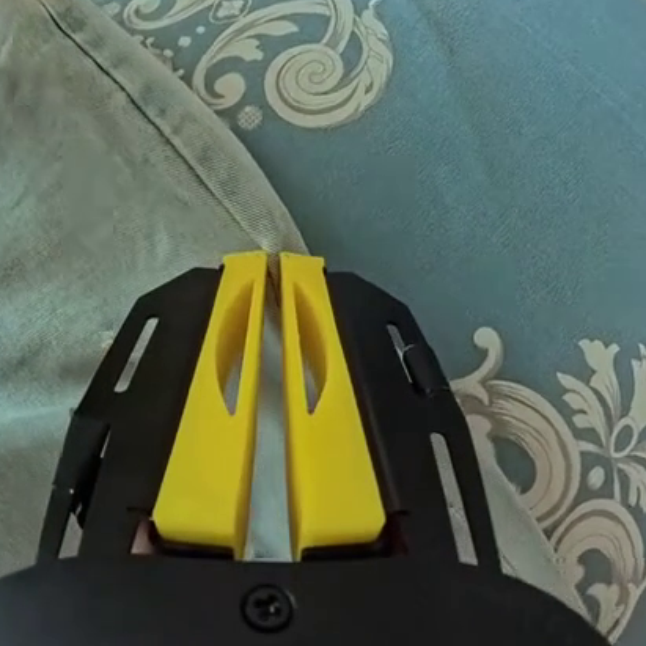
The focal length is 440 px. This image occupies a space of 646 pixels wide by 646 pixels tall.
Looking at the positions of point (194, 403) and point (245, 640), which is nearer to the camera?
point (245, 640)

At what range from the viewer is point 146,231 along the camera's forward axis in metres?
0.20

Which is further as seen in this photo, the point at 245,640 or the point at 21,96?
the point at 21,96

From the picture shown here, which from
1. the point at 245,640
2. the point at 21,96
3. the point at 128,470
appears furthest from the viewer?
the point at 21,96

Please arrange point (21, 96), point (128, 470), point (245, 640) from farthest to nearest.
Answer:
point (21, 96), point (128, 470), point (245, 640)

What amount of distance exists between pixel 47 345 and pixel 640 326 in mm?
334

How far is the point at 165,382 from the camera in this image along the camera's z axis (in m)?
0.08

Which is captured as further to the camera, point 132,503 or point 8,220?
point 8,220

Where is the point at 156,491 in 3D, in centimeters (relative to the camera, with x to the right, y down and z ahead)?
(-2.5, 2.7, 6.4)

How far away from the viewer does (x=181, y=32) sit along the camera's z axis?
231 millimetres

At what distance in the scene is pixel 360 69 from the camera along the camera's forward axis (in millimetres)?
235

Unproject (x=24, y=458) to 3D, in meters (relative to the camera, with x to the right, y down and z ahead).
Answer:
(-0.136, 0.068, 0.172)

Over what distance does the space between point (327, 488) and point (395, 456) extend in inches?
0.52

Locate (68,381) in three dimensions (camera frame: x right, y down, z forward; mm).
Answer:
(-126, 32, 197)

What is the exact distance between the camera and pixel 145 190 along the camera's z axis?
0.20 m

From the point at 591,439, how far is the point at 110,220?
28.7 cm

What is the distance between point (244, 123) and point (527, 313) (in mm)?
187

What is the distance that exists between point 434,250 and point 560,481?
0.14m

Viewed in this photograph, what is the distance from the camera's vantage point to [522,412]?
22.2 cm

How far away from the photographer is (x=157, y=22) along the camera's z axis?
23.0cm

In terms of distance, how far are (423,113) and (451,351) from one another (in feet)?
0.44

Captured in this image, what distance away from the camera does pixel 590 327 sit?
229 millimetres

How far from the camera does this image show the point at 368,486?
0.07 m
